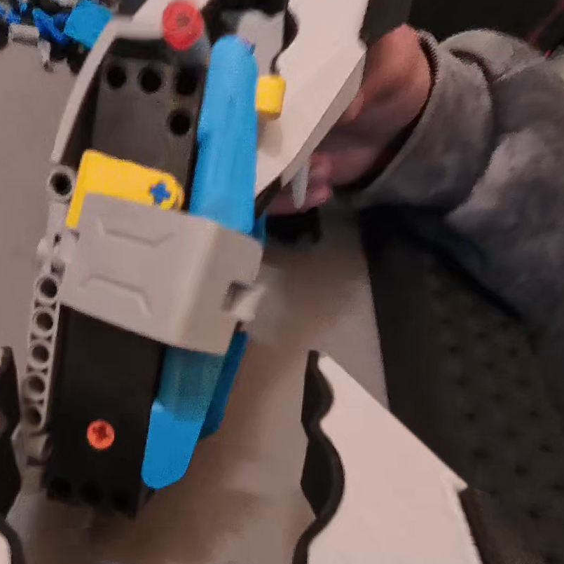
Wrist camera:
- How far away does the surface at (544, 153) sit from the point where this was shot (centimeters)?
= 35.3
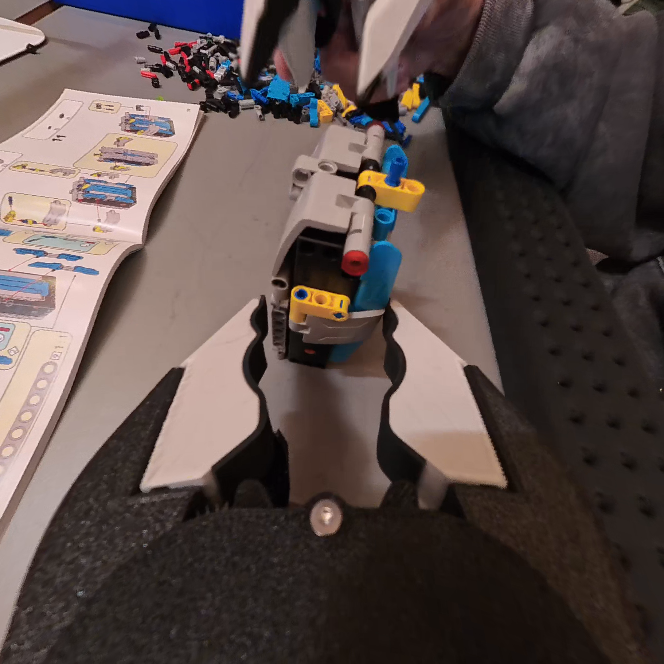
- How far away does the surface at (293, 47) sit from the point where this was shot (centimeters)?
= 15.7
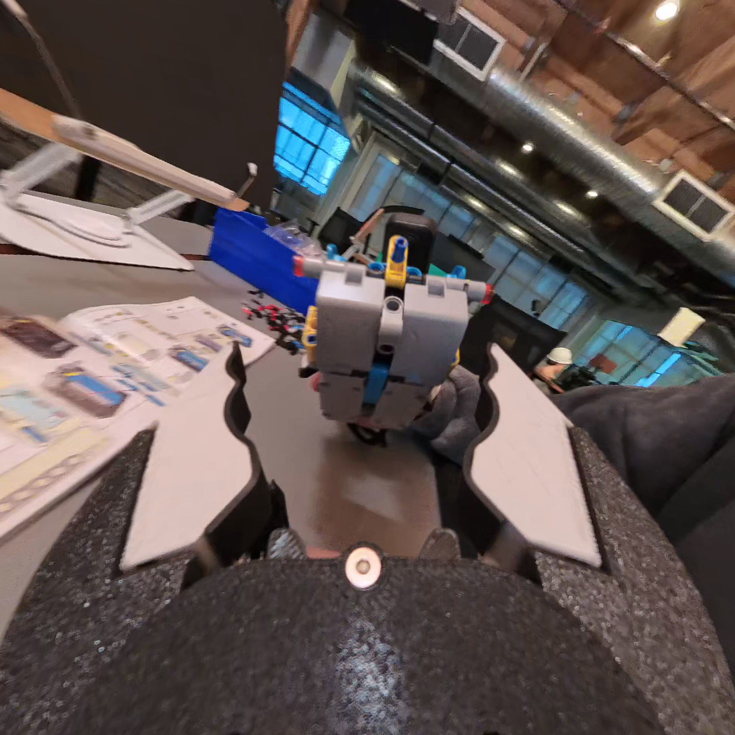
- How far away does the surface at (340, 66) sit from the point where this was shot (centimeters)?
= 454.6
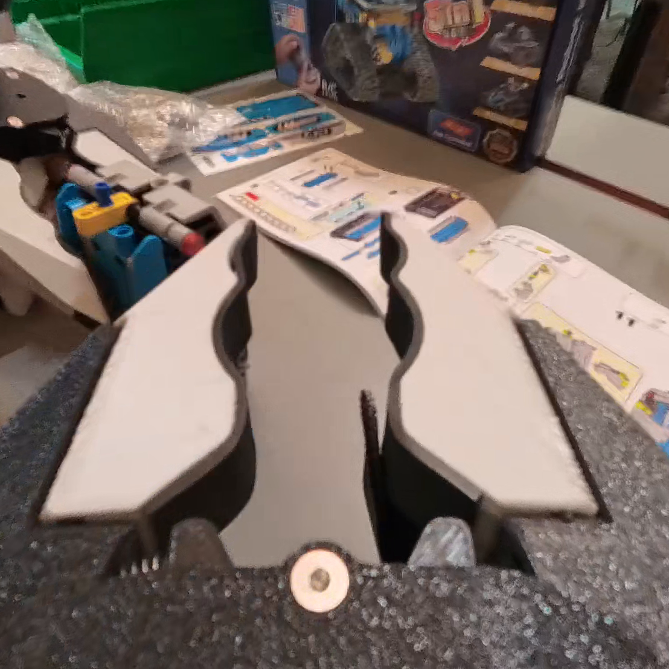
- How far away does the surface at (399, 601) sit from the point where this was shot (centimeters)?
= 5.4
